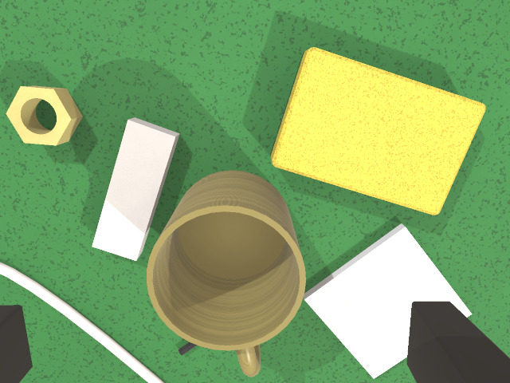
How far away is the sponge at pixel (x=374, y=132) from the hand's fingertips? Round it.

7 in.

What's the along-axis gap between the gripper tips and the block at pixel (x=135, y=188)? Round it.

6 in.

am I lined up on the block at pixel (x=135, y=188) to within 1 in

No.

Estimate the distance between the fingertips and the mug. Round it.

7 in.

